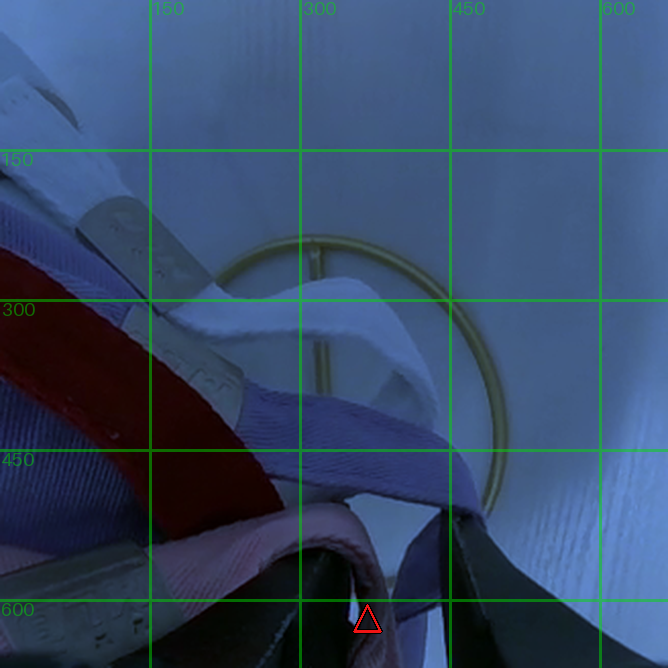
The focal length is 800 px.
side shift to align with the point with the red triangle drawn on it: left by 0.5cm
